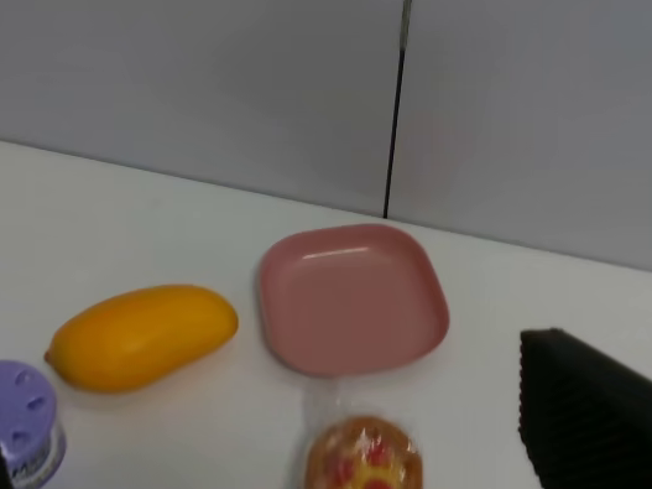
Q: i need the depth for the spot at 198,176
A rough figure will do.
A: 0.65 metres.
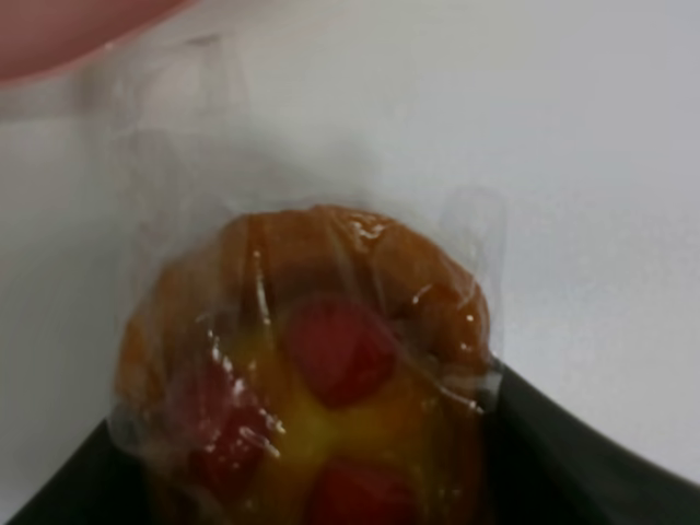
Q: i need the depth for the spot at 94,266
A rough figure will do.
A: 0.12 metres.
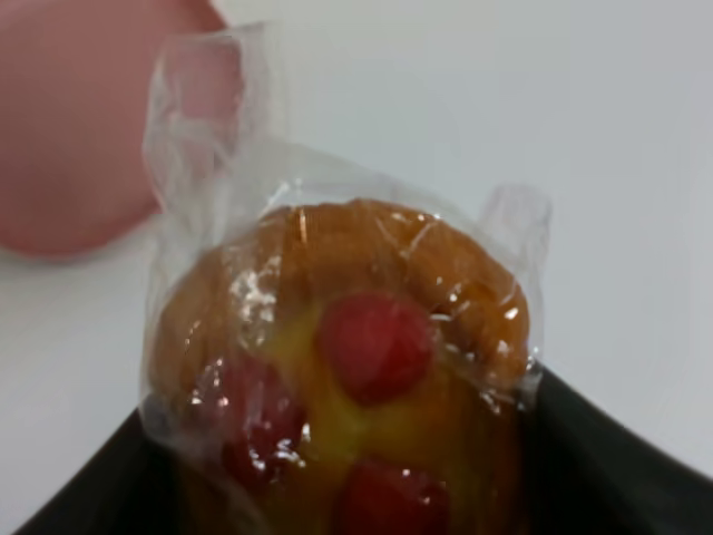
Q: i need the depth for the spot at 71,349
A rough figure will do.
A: 0.27 metres.
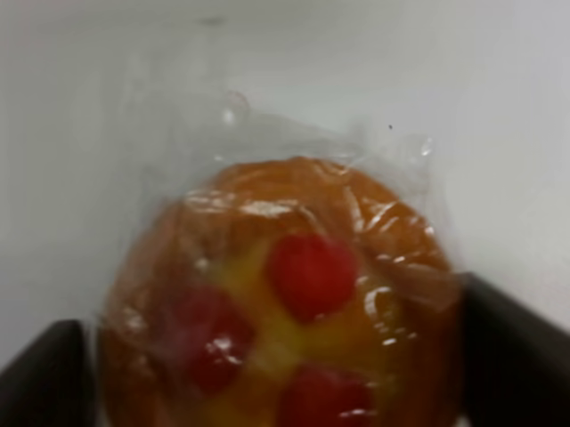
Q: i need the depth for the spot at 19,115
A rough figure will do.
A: 0.14 metres.
